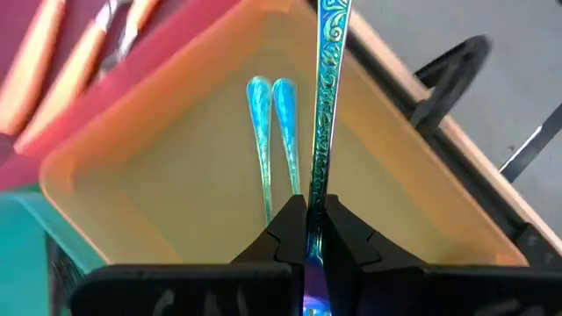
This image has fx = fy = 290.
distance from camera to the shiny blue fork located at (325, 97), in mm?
80mm.
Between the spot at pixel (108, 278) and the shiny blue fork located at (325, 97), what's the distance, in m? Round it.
0.06m.
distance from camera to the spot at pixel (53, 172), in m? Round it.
0.16m.
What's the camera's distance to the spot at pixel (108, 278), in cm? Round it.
4cm.
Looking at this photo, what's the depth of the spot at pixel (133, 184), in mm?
220mm.
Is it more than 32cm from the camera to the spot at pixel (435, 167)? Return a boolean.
False
